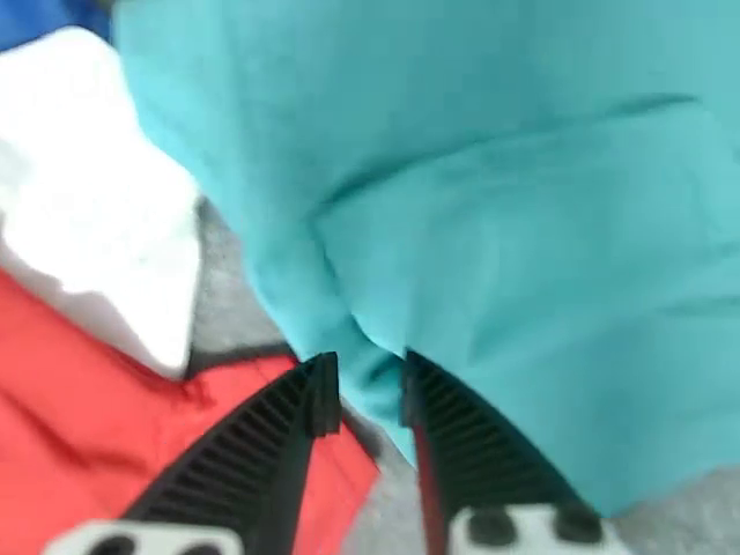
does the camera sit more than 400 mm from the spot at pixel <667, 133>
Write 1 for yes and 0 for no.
0
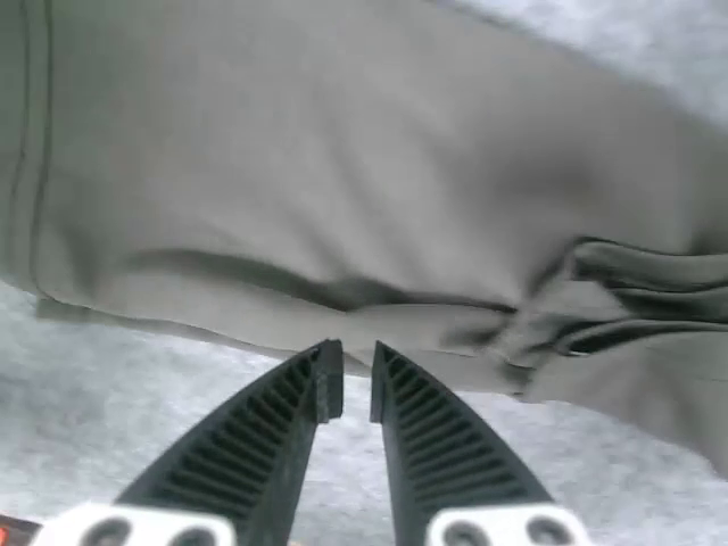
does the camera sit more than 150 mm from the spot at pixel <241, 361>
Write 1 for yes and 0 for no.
1
